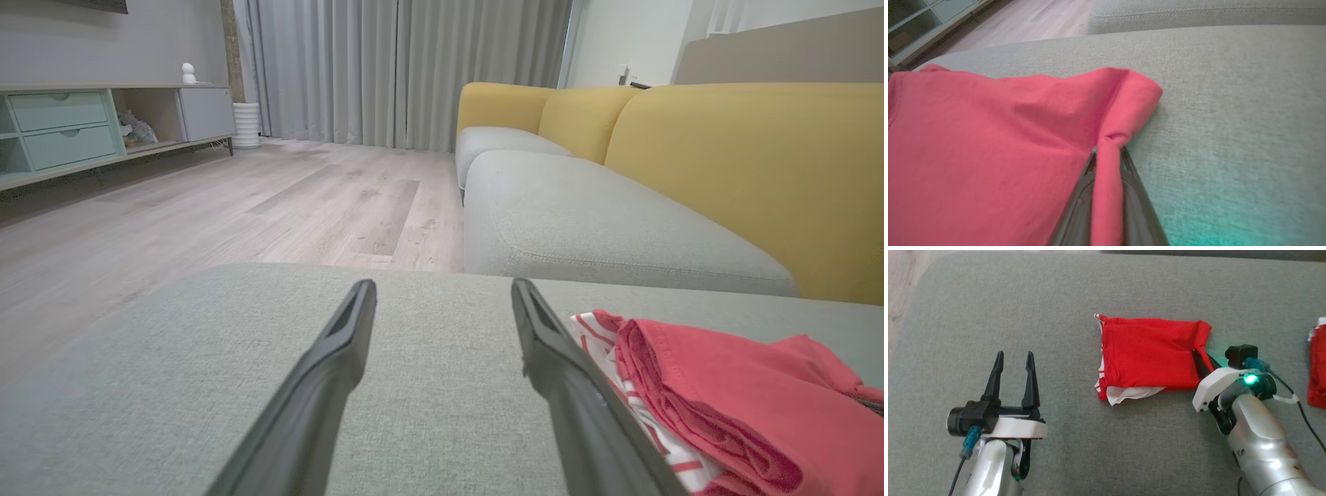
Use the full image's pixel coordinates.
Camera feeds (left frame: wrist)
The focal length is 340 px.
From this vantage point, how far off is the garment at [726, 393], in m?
0.17 metres
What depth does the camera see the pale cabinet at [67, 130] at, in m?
1.36 metres
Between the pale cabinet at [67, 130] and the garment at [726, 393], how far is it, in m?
2.19 metres
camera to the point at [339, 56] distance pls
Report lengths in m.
3.23 metres
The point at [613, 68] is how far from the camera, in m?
2.16 metres
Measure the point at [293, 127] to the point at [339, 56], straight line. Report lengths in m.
0.83 metres
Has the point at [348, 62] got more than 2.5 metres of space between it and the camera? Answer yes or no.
yes
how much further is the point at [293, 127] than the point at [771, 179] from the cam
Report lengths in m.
2.76 metres
